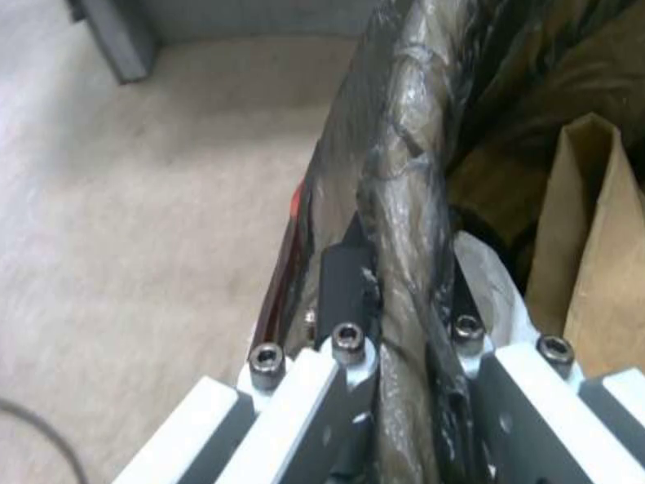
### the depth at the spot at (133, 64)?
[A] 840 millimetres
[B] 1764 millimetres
A

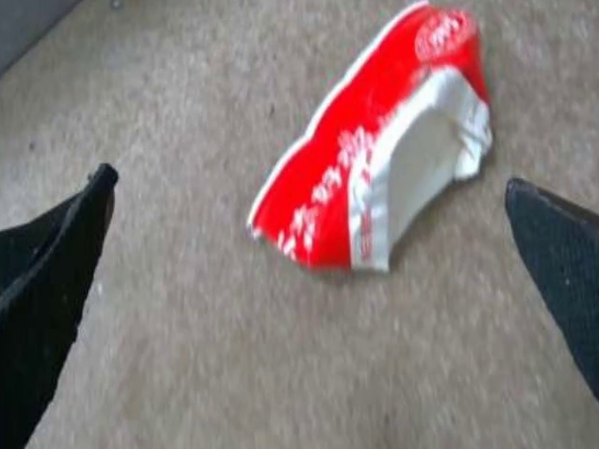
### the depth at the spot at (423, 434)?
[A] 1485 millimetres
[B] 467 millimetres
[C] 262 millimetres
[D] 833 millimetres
C

